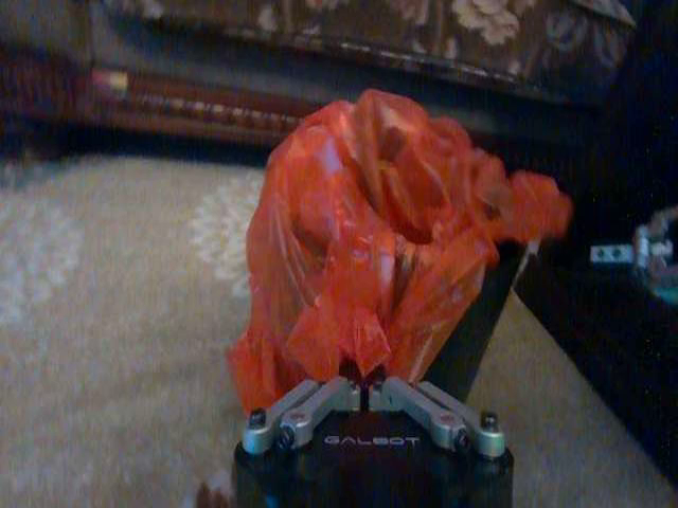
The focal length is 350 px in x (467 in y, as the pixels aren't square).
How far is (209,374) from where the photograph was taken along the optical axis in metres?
0.454

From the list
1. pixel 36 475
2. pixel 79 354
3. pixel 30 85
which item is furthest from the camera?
pixel 30 85

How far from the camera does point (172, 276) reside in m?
0.560

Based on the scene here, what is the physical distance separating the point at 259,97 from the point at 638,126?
0.706 m

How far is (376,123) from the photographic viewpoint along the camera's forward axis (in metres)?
0.289

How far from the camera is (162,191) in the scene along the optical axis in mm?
728

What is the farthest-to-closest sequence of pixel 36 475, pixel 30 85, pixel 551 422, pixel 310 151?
pixel 30 85, pixel 551 422, pixel 36 475, pixel 310 151

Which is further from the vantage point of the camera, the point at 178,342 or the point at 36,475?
the point at 178,342

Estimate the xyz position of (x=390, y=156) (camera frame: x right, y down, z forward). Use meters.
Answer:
(0.038, -0.063, 0.286)

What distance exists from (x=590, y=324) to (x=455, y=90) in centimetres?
52.4

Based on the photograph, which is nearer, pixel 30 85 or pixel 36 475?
pixel 36 475

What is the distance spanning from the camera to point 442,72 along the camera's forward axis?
774mm

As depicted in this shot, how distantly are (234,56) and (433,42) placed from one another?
41.9 centimetres

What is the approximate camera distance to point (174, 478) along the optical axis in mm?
364

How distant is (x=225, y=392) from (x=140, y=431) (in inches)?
3.81

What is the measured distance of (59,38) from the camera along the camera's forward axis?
24.16 inches

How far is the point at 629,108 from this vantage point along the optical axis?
574 mm

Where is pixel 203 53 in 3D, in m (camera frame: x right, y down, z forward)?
(-0.285, -0.311, 0.696)

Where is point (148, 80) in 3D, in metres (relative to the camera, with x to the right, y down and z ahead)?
(-0.389, -0.264, 0.682)

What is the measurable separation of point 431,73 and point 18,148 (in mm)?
865

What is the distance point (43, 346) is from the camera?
16.88 inches

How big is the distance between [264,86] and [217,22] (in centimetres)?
15.6

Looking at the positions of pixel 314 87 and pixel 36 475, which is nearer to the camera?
pixel 36 475
